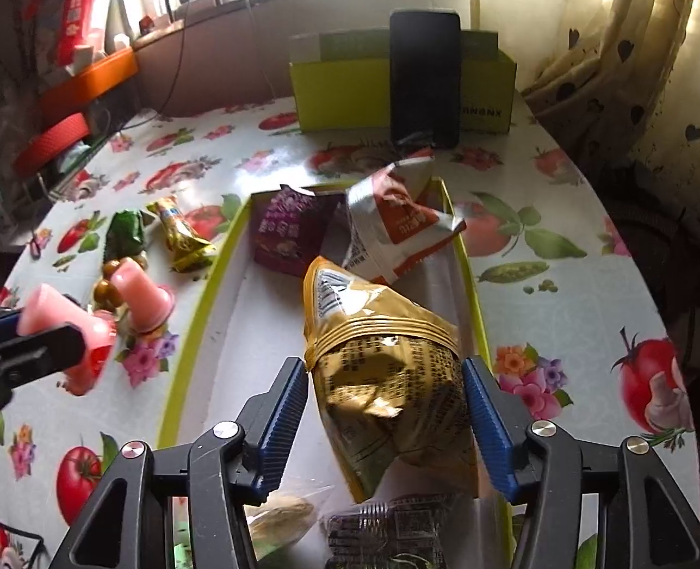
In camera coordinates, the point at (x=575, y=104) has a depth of 42.8 cm.
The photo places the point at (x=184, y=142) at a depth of 47.5 cm.
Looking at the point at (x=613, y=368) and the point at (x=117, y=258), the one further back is the point at (x=117, y=258).
